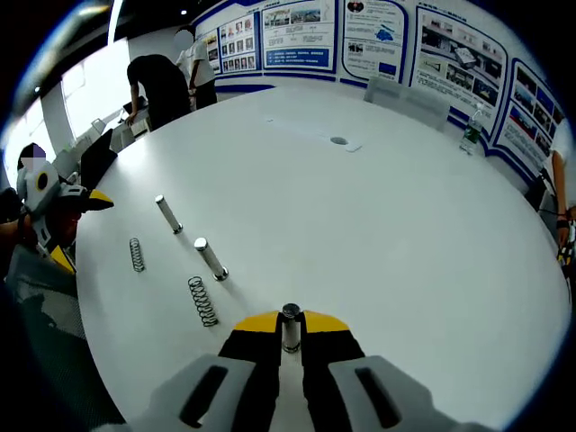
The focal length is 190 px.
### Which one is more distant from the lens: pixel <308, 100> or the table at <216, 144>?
pixel <308, 100>

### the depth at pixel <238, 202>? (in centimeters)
approximately 25.8 centimeters

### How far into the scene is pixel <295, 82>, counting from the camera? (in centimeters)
approximately 193.5 centimeters

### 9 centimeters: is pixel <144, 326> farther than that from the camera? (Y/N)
Y

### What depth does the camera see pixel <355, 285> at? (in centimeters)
approximately 17.9 centimeters

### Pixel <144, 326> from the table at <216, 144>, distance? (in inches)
approximately 15.3 inches

